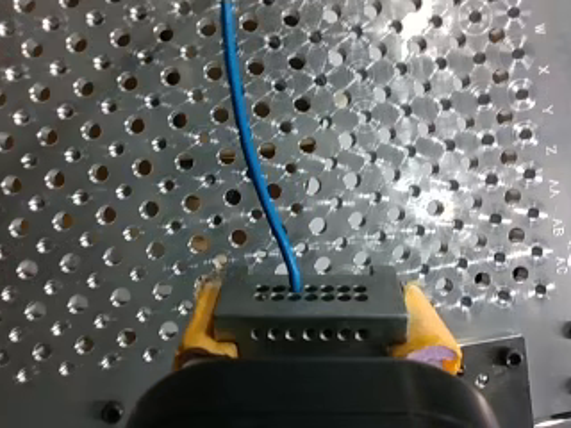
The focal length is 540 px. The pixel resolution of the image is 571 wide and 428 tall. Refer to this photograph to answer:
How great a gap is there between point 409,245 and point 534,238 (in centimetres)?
6.6

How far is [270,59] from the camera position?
26.0 cm

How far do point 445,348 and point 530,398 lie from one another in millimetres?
199

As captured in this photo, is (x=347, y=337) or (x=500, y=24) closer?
(x=347, y=337)

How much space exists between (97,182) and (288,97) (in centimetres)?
10.0

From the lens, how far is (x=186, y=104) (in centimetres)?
25.9

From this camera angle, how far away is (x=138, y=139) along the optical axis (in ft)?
0.847

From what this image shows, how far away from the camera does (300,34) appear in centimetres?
26.0

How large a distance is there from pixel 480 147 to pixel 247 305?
190 millimetres

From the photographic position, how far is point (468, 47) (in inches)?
10.48

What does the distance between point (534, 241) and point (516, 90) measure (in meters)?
0.078

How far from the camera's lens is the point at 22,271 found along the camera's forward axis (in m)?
0.258

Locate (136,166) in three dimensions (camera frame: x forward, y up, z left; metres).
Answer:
(0.260, 0.023, 0.071)

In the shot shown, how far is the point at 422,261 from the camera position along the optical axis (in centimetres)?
27.0

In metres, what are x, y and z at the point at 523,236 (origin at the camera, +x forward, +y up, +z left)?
(0.274, -0.011, -0.123)

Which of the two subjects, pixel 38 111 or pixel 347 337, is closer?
pixel 347 337

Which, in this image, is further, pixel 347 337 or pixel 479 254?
pixel 479 254

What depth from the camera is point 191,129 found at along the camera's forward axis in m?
0.260

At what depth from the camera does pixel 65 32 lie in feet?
0.835

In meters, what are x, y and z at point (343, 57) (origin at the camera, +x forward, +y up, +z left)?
(0.262, 0.076, -0.028)

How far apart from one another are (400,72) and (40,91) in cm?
17.2
